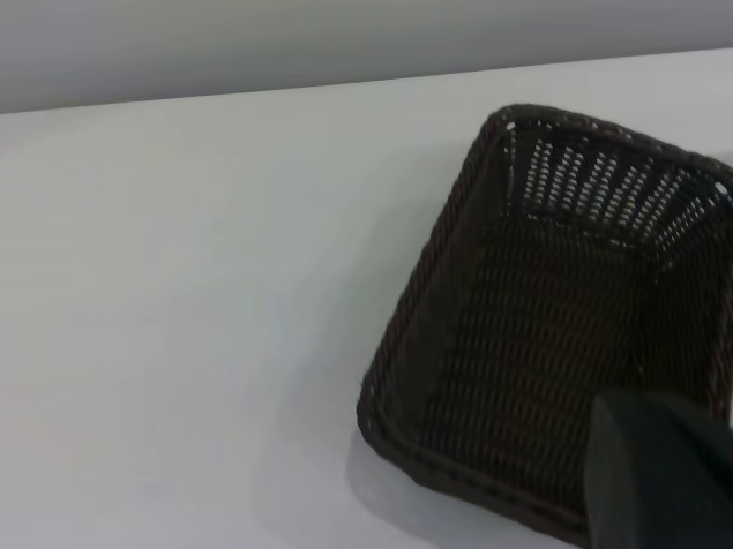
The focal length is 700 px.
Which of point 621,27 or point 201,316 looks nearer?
point 201,316

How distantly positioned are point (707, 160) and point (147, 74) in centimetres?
53.5

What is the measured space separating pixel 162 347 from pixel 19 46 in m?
0.357

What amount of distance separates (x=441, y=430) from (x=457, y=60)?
0.444 meters

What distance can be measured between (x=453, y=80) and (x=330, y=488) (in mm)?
429

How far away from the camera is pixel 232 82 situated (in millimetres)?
759

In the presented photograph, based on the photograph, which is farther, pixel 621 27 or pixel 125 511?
pixel 621 27

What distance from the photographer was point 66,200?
62.6 cm

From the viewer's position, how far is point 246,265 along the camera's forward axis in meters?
0.586

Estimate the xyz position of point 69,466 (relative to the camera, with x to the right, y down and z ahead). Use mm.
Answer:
(-204, 132, 491)

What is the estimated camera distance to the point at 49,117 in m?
0.685

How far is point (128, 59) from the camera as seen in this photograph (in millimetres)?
720

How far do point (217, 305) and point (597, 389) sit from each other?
0.975ft

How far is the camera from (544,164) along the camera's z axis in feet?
1.865

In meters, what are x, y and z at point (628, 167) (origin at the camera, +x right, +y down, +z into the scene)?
(0.201, -0.082, 0.545)

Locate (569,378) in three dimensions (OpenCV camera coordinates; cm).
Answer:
(15.0, 7.7, 52.0)

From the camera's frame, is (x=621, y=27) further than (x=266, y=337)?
Yes

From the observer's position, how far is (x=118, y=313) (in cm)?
56.1

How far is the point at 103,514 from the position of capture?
47.3 cm

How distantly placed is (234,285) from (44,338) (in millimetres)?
147

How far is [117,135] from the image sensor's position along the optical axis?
26.40 inches
